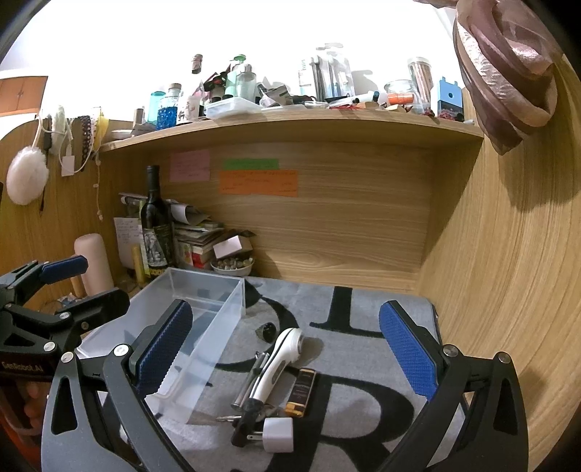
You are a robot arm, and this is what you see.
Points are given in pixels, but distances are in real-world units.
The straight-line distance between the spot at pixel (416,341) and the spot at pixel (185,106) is 454 mm.
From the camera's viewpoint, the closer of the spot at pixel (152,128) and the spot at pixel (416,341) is the spot at pixel (416,341).
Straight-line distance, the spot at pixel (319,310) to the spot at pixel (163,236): 361 mm.
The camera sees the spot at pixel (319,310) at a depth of 425 mm.
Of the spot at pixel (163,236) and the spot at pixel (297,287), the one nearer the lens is the spot at pixel (163,236).
